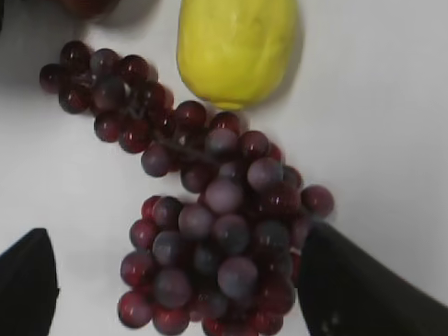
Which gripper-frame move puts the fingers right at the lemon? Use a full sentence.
Relative to the jaws and in their own frame, the lemon is 3.1 centimetres right, 4.3 centimetres up and 12.7 centimetres forward.
